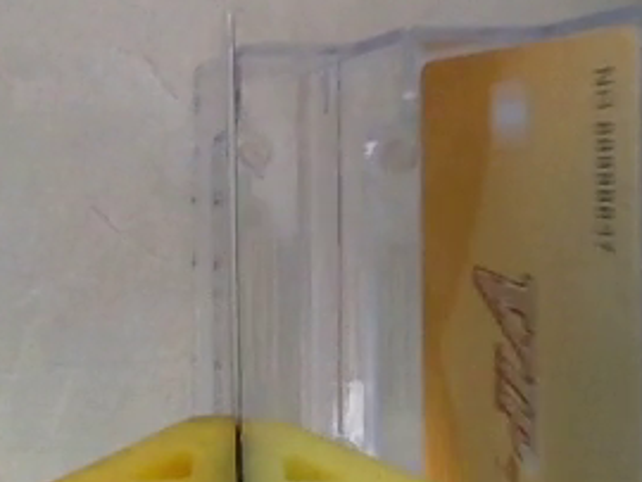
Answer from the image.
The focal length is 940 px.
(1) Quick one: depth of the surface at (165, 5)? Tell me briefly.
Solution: The depth is 185 mm.
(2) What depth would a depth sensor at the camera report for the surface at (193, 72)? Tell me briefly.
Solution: Somewhere near 188 mm.
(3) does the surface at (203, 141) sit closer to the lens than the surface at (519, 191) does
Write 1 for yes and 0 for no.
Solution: 0
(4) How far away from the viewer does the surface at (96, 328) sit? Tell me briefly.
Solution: About 190 mm from the camera.
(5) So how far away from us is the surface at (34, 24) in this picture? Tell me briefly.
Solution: 182 mm.
